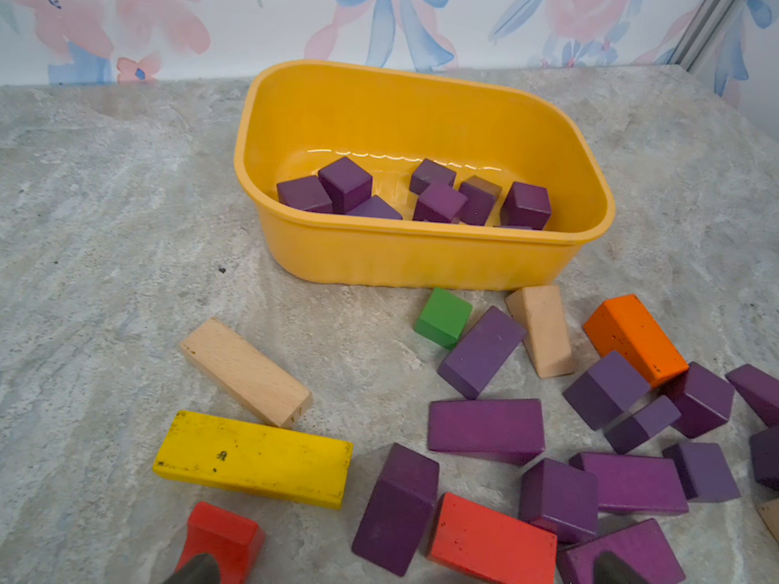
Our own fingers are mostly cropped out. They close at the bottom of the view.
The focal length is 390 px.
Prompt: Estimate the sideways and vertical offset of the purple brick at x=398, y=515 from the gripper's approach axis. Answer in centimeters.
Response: You'd move 0.5 cm left and 5.9 cm down.

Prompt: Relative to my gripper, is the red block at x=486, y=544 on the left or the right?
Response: Right, no doubt.

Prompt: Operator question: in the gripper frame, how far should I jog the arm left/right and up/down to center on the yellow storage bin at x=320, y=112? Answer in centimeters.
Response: Move 6.9 cm left and 10.4 cm up.

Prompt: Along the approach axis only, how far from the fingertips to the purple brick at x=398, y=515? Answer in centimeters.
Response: 6.6 cm along the approach axis.

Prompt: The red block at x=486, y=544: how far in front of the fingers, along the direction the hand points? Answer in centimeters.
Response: 6.4 cm in the pointing direction.

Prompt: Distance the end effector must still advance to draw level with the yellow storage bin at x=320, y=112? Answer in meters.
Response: Approx. 0.290 m.

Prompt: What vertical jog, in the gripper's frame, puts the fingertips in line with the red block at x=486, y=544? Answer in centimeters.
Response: It's 7.6 cm down.

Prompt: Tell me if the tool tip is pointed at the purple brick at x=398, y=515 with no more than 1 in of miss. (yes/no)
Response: no

